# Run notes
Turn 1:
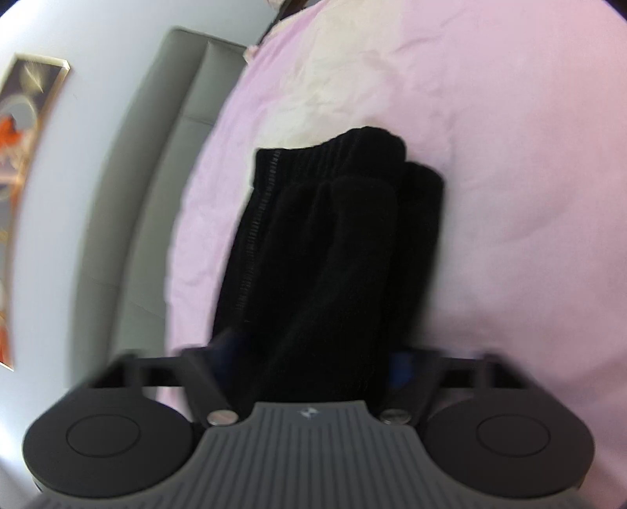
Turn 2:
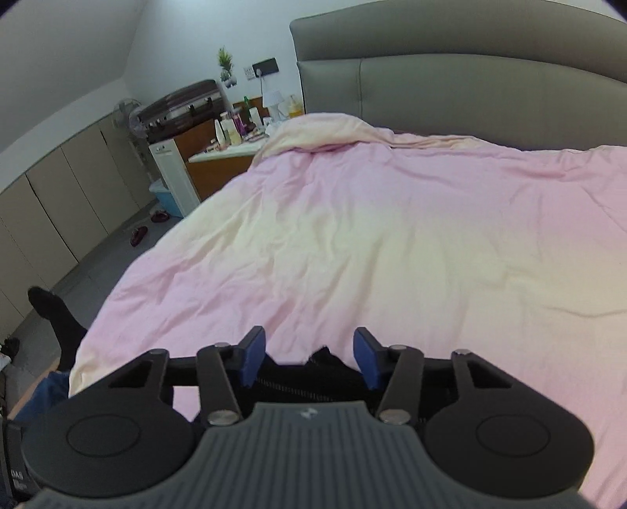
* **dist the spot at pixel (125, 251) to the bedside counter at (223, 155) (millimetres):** 1481
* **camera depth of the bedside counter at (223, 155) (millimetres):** 1305
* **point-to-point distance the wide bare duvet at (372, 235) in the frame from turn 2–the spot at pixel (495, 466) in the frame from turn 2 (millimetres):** 440
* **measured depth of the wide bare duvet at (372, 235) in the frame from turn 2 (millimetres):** 466
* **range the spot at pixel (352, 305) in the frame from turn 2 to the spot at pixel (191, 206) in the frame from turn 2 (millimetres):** 1699
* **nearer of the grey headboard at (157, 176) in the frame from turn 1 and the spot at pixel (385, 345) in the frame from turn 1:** spot at pixel (385, 345) in the frame from turn 1
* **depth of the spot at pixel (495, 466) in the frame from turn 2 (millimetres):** 39
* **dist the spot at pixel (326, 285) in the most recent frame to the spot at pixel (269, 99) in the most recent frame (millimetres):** 1318
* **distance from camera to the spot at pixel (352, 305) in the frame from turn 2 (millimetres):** 387
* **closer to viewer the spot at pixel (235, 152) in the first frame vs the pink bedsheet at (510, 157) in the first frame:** pink bedsheet at (510, 157) in the first frame
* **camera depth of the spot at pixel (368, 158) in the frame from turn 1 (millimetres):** 123
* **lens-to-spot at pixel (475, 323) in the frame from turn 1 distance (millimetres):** 104
